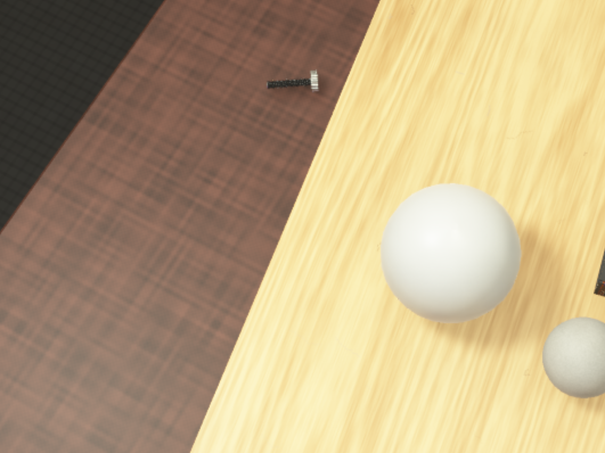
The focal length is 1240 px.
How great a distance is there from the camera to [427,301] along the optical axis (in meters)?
0.57

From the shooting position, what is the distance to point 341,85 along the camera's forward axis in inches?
26.24

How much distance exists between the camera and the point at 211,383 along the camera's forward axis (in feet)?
1.99

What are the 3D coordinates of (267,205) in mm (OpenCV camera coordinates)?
(-18, -11, 642)

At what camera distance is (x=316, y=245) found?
2.071 ft

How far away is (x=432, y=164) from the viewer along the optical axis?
64.5 centimetres

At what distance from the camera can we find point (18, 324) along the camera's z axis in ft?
2.04

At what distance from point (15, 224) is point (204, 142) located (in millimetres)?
107

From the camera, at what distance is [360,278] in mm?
623

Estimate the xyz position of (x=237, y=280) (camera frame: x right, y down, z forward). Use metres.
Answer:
(-0.033, 0.027, 0.626)

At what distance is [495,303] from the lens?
0.57 meters

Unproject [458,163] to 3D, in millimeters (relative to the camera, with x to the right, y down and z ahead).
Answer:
(81, -33, 645)

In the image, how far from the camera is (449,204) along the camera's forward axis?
1.857ft
